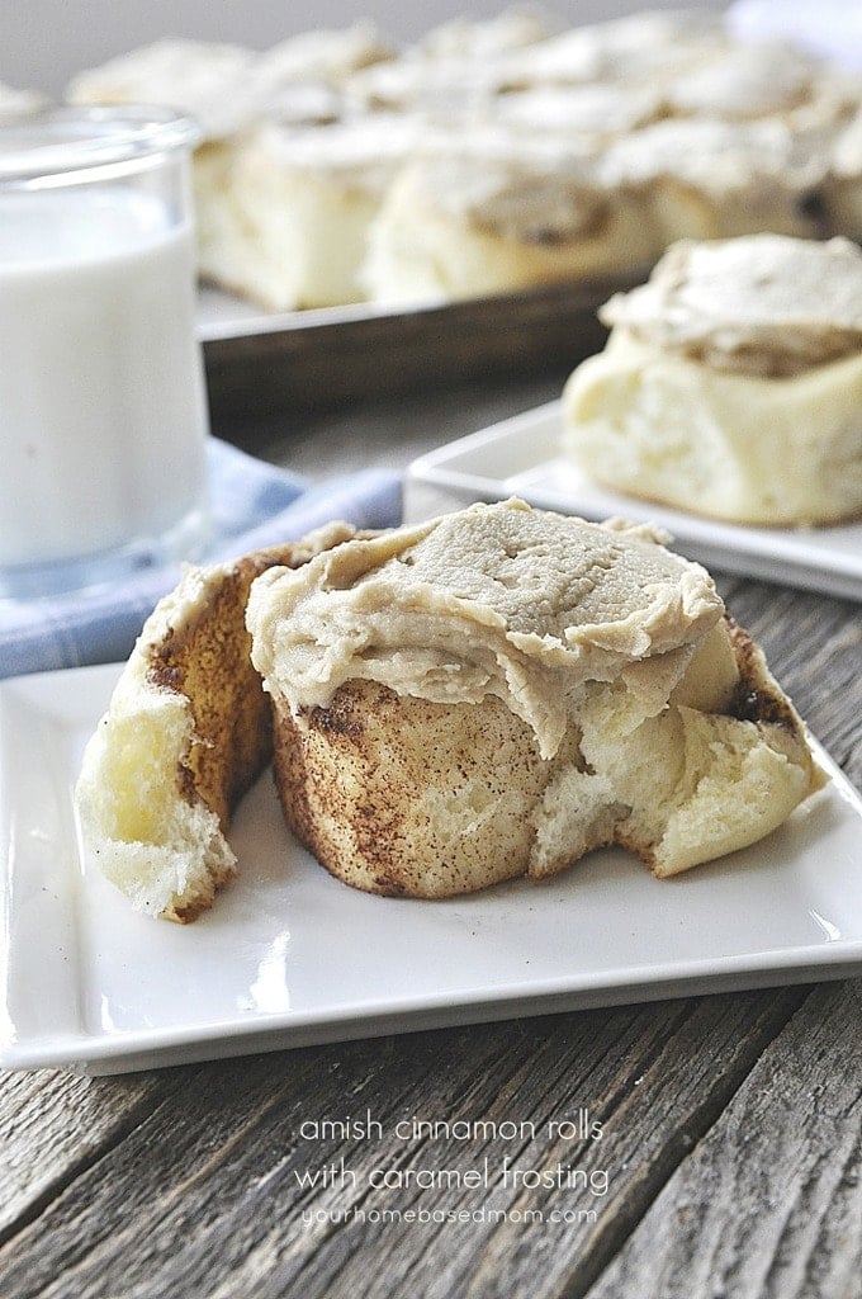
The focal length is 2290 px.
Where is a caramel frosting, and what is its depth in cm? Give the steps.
Location: (488, 613)
Opposite edges: (251, 620), (721, 609)
Size in pixels = sqrt((721 - 251)**2 + (620 - 609)**2) = 470 px
True size ~ 7.2 cm
Distance = focal length * true size / size in pixels = 2290 * 7.2 / 470 = 35.1 cm
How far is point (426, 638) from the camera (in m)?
0.344
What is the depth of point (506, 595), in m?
0.349
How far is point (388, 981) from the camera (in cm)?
33.6
